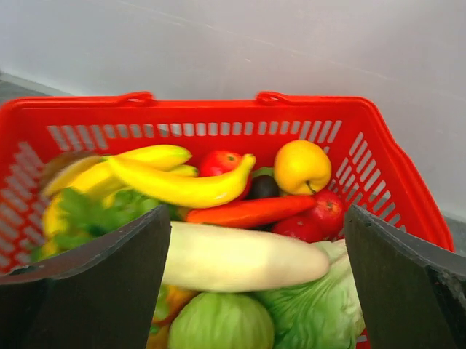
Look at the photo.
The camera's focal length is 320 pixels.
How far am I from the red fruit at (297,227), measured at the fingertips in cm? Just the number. 25.5
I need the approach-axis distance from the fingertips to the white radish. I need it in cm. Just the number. 4.3
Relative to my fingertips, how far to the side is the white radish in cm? left by 3.2
